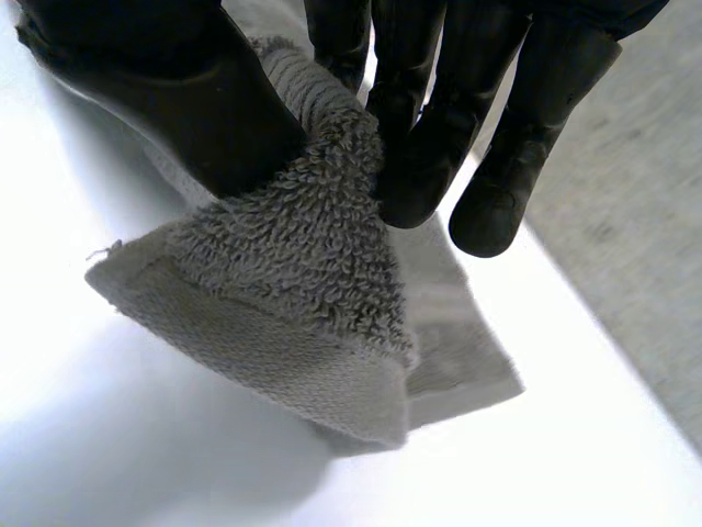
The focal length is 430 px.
Q: For the log: distance between the surface at x=611, y=75 and the surface at x=658, y=340 in centimetres? Reply in plain English.
A: Close to 32.8 cm.
Q: I need to know: is the surface at x=697, y=326 over 30 cm from the camera? (yes/no)
A: Yes.
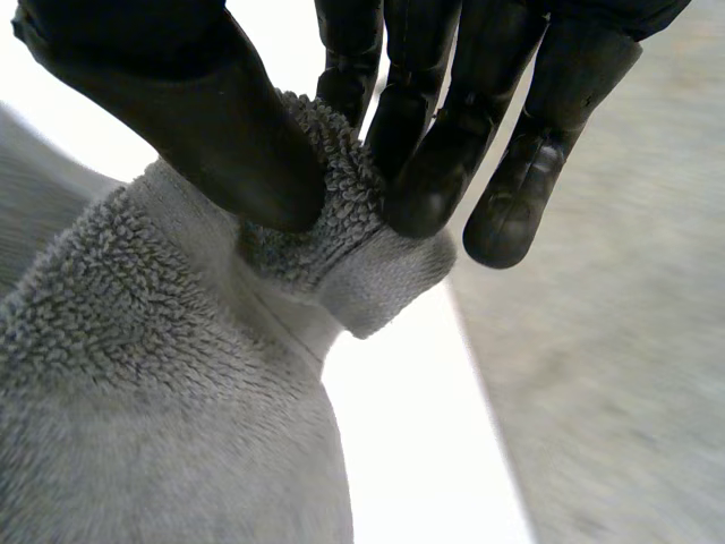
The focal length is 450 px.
Q: For the log: distance between the surface at x=517, y=309 and the surface at x=707, y=450 in centimetres? Reply in plain English.
A: Close to 25.6 cm.
Q: I need to know: is the surface at x=517, y=309 over 36 cm from the camera? (yes/no)
A: Yes.
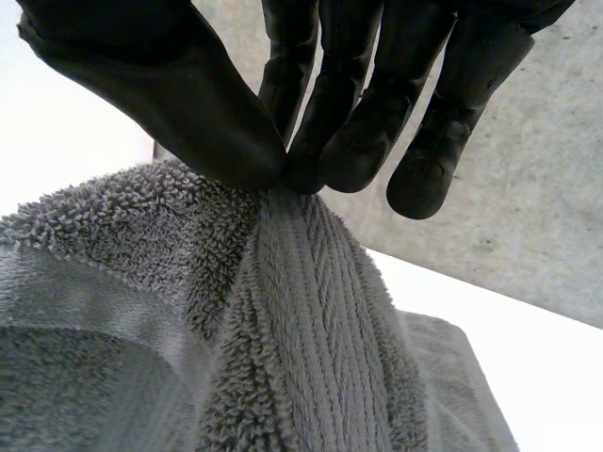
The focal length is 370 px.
Q: For the log: distance between the surface at x=30, y=85 and the surface at x=577, y=348 in centimetres? Reply in plain English.
A: Close to 96.1 cm.
Q: I need to know: is the surface at x=553, y=174 over 30 cm from the camera? (yes/no)
A: Yes.
